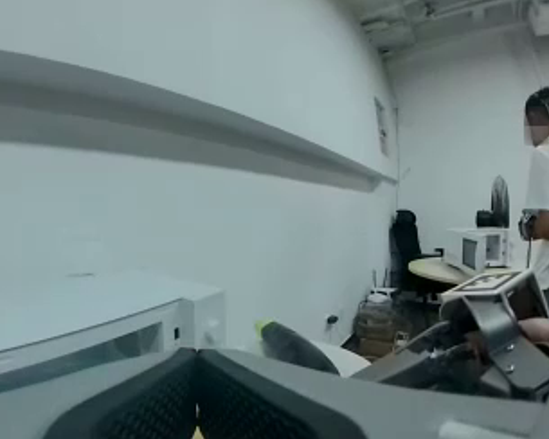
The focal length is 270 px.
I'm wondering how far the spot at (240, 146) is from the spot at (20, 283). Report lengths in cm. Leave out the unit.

91.7

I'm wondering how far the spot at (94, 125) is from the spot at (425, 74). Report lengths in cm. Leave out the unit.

353.5

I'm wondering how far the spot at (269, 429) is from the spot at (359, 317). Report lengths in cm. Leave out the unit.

240.5

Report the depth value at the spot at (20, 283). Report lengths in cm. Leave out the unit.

44.0

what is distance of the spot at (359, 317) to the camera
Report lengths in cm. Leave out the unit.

224.1

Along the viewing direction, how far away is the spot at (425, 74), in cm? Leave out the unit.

292.2

